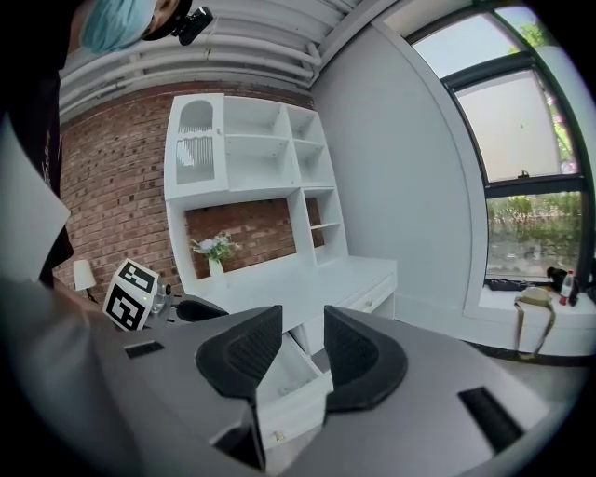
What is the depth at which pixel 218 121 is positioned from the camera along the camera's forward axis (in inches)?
22.46

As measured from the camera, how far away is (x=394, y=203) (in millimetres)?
871

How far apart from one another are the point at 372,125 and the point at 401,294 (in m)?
1.340

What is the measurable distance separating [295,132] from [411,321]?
1879 mm

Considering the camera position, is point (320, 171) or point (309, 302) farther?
point (320, 171)

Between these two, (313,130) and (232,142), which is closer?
(232,142)

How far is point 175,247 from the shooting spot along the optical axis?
0.509 m

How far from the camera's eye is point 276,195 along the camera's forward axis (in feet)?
2.969

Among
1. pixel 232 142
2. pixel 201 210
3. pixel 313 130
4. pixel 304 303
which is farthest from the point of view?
pixel 313 130

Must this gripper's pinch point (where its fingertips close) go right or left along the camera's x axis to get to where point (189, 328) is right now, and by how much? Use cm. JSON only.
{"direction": "left", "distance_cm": 5.0}

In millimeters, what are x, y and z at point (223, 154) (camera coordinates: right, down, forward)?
(-375, -403, 592)

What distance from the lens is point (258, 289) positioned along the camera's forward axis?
683 mm

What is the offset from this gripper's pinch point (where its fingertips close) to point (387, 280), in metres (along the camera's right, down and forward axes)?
(0.460, 0.178, 0.519)

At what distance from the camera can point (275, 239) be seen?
1060 mm

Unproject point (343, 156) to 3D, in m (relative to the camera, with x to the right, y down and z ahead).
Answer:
(0.407, -0.726, 1.154)

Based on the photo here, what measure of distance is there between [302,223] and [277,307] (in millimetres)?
792

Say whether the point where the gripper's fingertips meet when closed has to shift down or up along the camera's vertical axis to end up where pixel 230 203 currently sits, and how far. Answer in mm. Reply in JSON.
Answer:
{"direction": "up", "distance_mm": 260}

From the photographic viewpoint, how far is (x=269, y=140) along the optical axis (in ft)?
2.481

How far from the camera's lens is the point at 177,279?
0.725m

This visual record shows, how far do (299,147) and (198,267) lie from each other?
3.492 ft

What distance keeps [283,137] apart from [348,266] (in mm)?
894

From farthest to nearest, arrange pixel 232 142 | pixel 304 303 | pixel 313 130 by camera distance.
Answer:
pixel 313 130
pixel 232 142
pixel 304 303

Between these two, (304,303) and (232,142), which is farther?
(232,142)

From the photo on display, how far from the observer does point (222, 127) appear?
0.581 m

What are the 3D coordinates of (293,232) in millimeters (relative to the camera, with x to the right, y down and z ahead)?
(-35, -22, 1021)

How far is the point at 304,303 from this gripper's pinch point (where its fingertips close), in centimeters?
44.0

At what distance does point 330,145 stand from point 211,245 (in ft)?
4.444
